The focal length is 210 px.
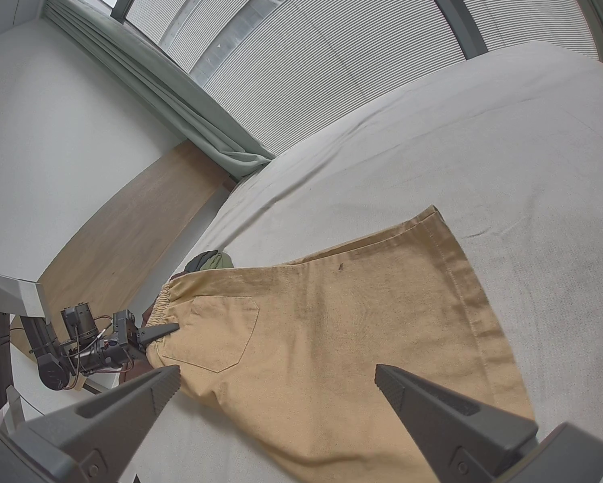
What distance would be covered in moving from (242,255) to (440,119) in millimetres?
572

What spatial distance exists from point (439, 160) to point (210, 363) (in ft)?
1.500

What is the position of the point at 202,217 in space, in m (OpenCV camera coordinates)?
(-0.588, -0.154, 1.163)

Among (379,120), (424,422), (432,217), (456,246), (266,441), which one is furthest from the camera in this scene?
(379,120)

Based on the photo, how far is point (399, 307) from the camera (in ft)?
0.624

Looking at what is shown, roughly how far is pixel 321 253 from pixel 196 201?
109.1cm

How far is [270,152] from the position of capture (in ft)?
4.090

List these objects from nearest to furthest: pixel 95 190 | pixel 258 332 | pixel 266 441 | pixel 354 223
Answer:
pixel 266 441, pixel 258 332, pixel 354 223, pixel 95 190

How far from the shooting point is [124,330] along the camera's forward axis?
0.247 m

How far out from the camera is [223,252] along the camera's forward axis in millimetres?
578

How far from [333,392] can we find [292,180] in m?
0.625

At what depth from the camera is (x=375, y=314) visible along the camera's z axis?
0.200 m

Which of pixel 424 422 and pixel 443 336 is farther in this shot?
pixel 443 336

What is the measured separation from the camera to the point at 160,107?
0.993 metres

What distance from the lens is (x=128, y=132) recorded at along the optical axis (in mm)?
930

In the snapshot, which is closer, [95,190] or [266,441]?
[266,441]

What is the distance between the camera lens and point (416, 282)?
0.645 feet

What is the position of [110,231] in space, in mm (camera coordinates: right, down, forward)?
(-869, -70, 728)

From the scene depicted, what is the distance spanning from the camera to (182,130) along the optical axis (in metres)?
1.083

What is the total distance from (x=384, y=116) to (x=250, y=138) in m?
0.834

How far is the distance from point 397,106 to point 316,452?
33.41 inches

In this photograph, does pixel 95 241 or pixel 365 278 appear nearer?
pixel 365 278

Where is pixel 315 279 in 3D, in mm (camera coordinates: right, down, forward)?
(19, 51, 278)
